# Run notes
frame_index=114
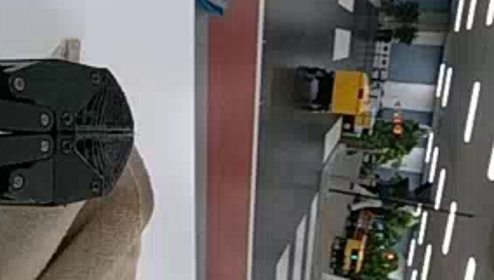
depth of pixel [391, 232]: 12.60 m
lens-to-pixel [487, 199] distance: 5.71 m
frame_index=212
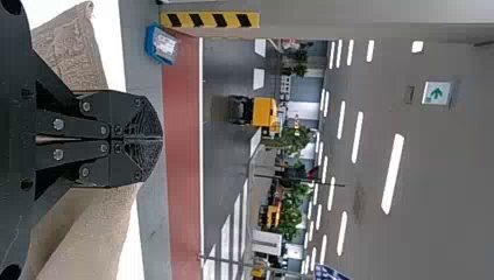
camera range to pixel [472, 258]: 2.11 m
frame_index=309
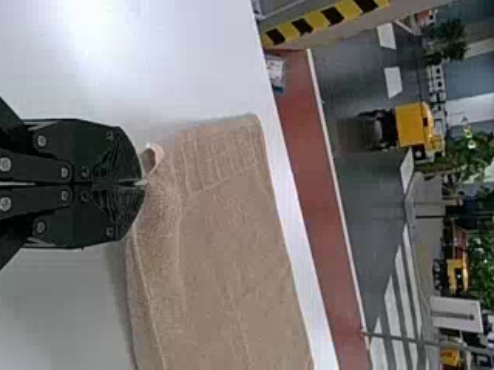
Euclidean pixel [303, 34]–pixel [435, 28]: 12.93 m
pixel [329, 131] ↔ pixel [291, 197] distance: 2.75 m
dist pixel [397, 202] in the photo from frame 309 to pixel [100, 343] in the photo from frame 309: 6.09 m
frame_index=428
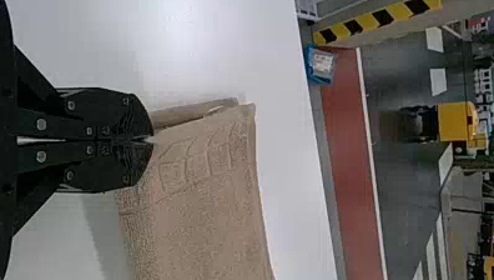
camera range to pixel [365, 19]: 1.77 m
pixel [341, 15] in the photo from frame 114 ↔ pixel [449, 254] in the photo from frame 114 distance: 5.37 m
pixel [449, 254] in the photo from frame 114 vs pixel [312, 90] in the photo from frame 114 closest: pixel [312, 90] in the photo from frame 114
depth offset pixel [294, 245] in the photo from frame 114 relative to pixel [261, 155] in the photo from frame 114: 1.90 m
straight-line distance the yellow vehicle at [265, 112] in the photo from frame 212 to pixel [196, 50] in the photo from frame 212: 2.21 m
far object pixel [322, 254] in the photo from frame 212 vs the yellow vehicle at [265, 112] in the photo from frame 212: pixel [322, 254] in the photo from frame 212
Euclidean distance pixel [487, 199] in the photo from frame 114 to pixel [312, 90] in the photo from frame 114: 3.38 m
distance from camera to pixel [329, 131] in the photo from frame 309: 3.17 m
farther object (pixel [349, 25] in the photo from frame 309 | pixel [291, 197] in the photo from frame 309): pixel [349, 25] in the photo from frame 309
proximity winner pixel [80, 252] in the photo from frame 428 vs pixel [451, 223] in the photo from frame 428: pixel [80, 252] in the photo from frame 428
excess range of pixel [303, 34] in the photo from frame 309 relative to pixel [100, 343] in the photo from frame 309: 1.74 m
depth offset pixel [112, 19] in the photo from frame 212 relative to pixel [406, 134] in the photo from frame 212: -3.06 m
